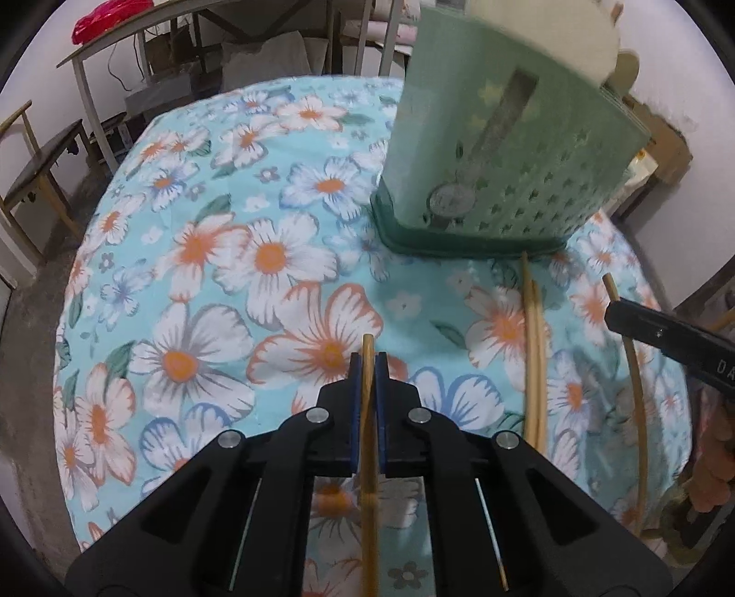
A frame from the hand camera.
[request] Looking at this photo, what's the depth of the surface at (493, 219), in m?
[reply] about 0.152 metres
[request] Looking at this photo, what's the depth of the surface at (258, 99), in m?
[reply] about 0.233 metres
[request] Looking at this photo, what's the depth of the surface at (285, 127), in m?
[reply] about 0.209 metres
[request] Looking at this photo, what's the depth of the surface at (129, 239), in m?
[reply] about 0.148 metres
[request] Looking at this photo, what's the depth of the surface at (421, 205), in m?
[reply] about 0.144 metres
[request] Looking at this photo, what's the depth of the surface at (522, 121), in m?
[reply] about 0.089 metres
